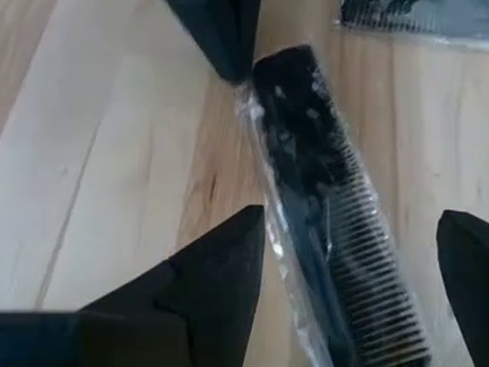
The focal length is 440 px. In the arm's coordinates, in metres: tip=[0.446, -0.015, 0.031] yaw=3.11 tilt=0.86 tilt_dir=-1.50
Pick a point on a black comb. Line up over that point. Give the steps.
Black comb: at (370, 327)
Going straight down, the gripper lands at: (354, 262)
Error right in the image ≈ 0.004 m
Error up in the image ≈ -0.019 m
Image right, in the arm's axes = (cos(yaw), sin(yaw)) = (cos(3.11), sin(3.11)) = (-1.000, 0.032)
Image up, in the arm's axes = (-sin(yaw), cos(yaw)) = (-0.032, -1.000)
Move = error right × image right + error up × image up = 0.004 × (-1.000, 0.032) + (-0.019) × (-0.032, -1.000) = (-0.003, 0.019) m
Goal = tip + move = (0.446, -0.015) + (-0.003, 0.019) = (0.443, 0.004) m
Length of the move = √((-0.003)² + 0.019²) = 0.019 m
Already lined up (within 0.02 m)? 0.019 < 0.02, so yes
